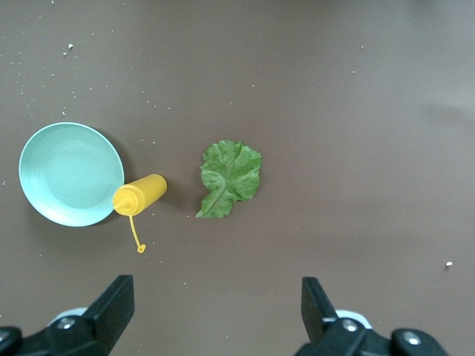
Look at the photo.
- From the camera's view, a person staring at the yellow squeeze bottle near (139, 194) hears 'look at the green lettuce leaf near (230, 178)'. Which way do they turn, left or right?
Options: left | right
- right
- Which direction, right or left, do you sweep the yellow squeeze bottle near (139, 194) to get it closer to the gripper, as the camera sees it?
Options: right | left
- right
